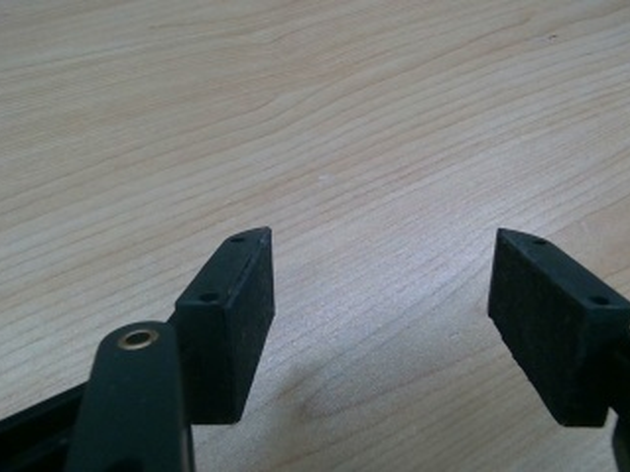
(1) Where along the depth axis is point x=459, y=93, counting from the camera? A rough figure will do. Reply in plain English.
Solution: Approximately 8 inches.
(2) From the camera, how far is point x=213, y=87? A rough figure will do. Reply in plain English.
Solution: About 8 inches from the camera.
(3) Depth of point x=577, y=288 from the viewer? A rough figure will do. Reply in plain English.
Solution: Close to 3 inches.
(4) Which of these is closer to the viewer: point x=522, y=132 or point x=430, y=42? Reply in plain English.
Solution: Pretty sure it's point x=522, y=132.
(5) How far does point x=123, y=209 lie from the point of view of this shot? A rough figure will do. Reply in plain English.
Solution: About 6 inches from the camera.
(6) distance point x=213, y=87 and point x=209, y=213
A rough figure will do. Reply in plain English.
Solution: Somewhere around 3 inches.
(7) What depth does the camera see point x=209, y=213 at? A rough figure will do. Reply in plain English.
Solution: Approximately 6 inches.
